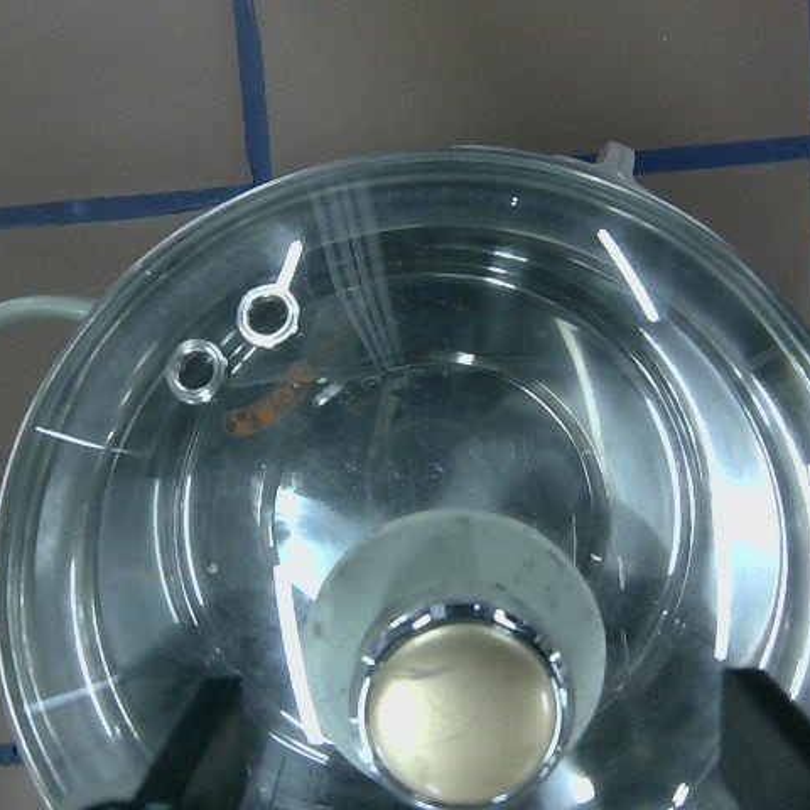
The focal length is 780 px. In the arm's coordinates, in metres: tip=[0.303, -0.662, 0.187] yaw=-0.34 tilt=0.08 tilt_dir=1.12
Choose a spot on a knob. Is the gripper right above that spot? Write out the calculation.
Knob: pixel (459, 697)
Going straight down, the gripper lands at: (476, 687)
Gap right in the picture ~ -0.004 m
Gap up in the picture ~ 0.002 m
Picture right, in the arm's axes = (cos(yaw), sin(yaw)) = (cos(-0.34), sin(-0.34)) = (0.943, -0.333)
Picture up, in the arm's axes = (-sin(yaw), cos(yaw)) = (0.333, 0.943)
Move = gap right * picture right + gap up * picture up = -0.004 * (0.943, -0.333) + 0.002 * (0.333, 0.943) = (-0.003, 0.003) m
New position = tip + move = (0.303, -0.662) + (-0.003, 0.003) = (0.300, -0.659) m
Length of the move = sqrt((-0.003)**2 + 0.003**2) = 0.004 m
Lined up (within 0.02 m)? 0.004 < 0.02, so yes
